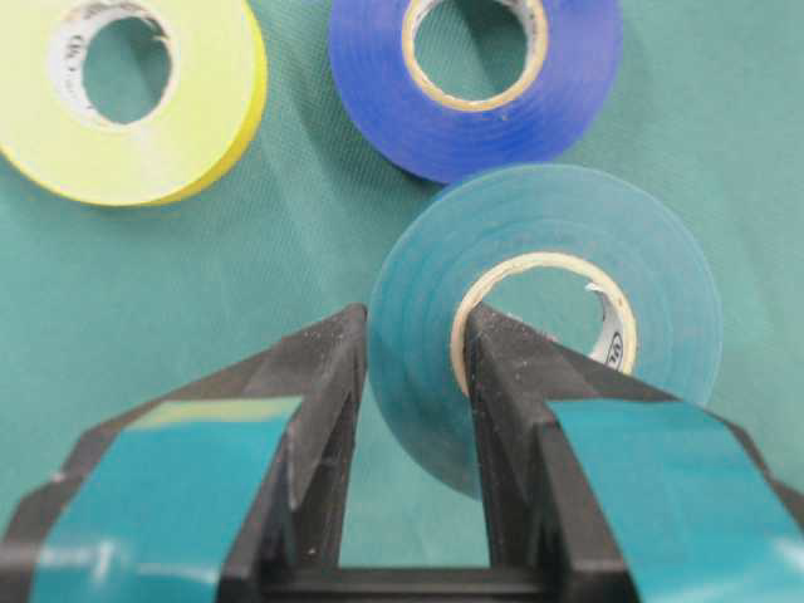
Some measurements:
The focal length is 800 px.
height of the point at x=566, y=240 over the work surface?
8 centimetres

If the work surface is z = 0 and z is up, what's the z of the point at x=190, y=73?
2 centimetres

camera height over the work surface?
23 centimetres

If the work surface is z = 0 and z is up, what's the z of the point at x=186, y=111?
2 centimetres

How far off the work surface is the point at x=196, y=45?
2 centimetres

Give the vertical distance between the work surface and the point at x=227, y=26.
2 centimetres

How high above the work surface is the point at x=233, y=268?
0 centimetres

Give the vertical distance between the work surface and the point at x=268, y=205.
0 centimetres

